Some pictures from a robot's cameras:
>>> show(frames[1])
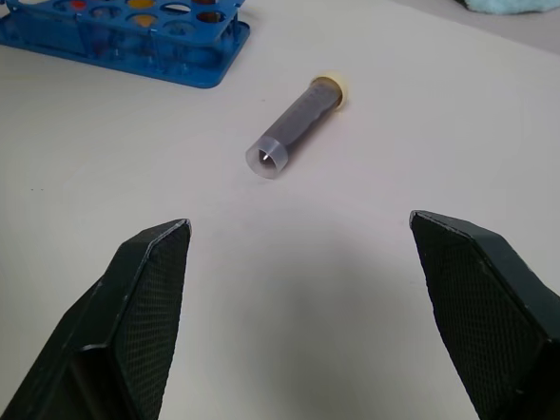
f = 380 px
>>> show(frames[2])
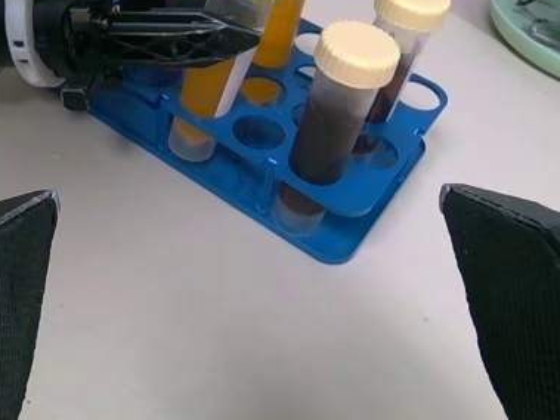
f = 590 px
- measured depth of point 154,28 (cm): 26.4
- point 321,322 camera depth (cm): 28.6
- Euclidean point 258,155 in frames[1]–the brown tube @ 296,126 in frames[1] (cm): 3.7
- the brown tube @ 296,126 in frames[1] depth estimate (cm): 28.0
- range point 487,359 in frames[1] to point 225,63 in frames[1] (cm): 34.4
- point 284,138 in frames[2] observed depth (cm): 31.5
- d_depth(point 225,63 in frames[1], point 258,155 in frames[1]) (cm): 8.5
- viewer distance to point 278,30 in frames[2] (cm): 34.0
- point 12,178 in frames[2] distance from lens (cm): 29.5
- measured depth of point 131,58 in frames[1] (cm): 33.6
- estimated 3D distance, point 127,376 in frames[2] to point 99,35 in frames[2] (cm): 15.5
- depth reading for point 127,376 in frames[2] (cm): 24.1
